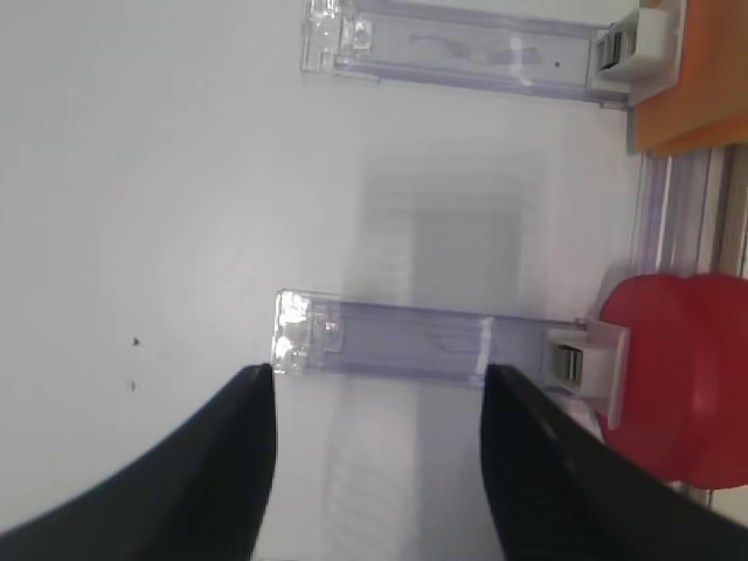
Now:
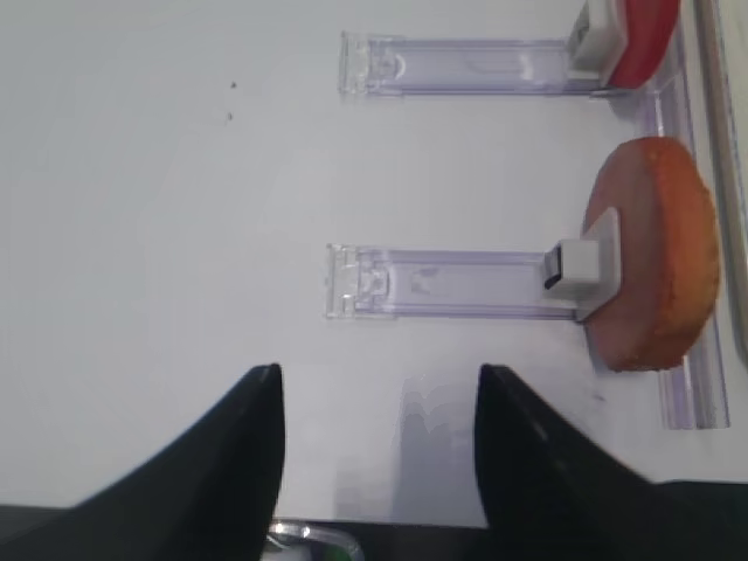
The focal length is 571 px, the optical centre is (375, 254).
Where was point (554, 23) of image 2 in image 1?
[545, 295]
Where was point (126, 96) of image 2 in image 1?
out of view
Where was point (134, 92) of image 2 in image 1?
[6, 340]
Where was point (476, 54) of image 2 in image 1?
[446, 326]
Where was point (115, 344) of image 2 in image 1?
out of view
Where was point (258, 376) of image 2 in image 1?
on the gripper
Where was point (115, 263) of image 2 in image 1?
out of view
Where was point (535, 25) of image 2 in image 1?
[523, 294]
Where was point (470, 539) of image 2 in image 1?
out of view
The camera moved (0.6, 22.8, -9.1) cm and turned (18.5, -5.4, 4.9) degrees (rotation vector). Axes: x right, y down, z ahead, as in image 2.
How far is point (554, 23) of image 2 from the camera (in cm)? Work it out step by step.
Same point in image 1: (545, 295)
Lens distortion: small
Corrected for the turn = (545, 295) rotated by (-18.5, 5.4, -4.9) degrees = (633, 477)
Shift in y = 477 − 23 = 454 px
Pixels from centre = 477 − 254 = 223 px
Depth = (focal length × move down − pixels from centre × move ahead) ÷ shift = (571 × 22.8 − 223 × (-9.1)) ÷ 454 = (13018.8 − (-2029.3)) ÷ 454 = 15048.1 ÷ 454 = 33.1 cm
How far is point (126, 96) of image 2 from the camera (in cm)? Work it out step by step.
Same point in image 1: out of view, so can't triangulate
Estimated depth ≈ 33.6 cm
